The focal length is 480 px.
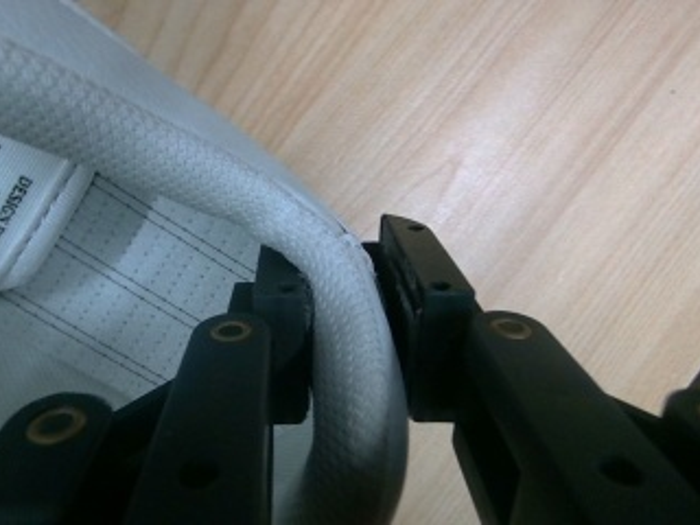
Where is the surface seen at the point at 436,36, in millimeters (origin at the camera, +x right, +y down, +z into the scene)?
(29, -76, 162)

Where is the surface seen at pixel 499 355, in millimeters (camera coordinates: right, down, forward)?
(22, 14, 72)

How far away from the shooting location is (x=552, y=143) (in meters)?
0.173

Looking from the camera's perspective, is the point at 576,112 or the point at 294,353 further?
the point at 576,112

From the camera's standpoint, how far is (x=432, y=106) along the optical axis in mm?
163

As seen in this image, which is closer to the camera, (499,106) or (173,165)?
(173,165)

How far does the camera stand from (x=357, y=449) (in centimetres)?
7.5

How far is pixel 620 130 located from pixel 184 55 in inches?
6.04

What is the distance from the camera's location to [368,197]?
16.0 centimetres

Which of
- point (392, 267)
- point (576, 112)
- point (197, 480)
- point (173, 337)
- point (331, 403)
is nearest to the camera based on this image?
point (197, 480)

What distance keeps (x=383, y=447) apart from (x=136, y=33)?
5.50 inches

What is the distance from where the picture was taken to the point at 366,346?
0.272 ft

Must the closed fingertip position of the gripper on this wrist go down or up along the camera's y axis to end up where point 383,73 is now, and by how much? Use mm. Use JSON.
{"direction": "up", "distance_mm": 58}

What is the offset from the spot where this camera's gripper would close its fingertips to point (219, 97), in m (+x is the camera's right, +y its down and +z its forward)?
(-0.037, -0.048, 0.040)

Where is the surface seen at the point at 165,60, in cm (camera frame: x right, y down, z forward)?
(-5.8, -6.3, 14.4)

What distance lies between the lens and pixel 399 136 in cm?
16.1

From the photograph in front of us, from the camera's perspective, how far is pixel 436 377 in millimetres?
85

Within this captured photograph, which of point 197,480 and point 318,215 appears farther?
point 318,215

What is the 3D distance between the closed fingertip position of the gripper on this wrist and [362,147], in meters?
0.062

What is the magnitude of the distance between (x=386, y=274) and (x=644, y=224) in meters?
0.130

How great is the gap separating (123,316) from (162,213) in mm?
36

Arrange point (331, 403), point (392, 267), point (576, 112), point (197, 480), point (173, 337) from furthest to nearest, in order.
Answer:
point (576, 112) → point (173, 337) → point (392, 267) → point (331, 403) → point (197, 480)

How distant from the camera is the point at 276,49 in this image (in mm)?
151

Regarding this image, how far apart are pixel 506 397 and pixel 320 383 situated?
3.1 cm

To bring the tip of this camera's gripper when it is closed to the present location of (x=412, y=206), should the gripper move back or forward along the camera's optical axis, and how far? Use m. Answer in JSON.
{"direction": "forward", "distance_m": 0.056}

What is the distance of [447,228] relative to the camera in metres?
0.166

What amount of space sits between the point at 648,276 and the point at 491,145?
7.9cm
